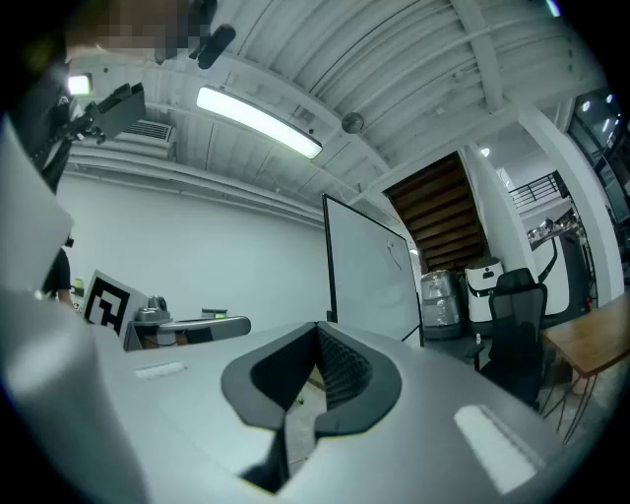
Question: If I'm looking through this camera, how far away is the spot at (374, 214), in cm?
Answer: 262.8cm, roughly.

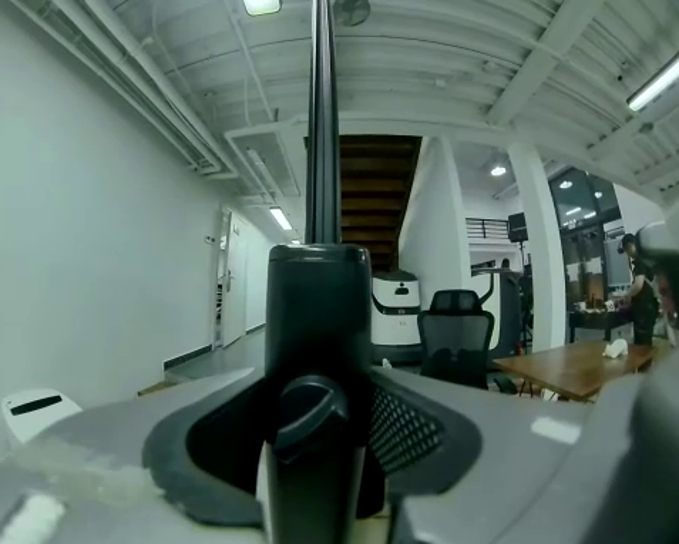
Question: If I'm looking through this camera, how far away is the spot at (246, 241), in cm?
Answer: 317.5cm, roughly.

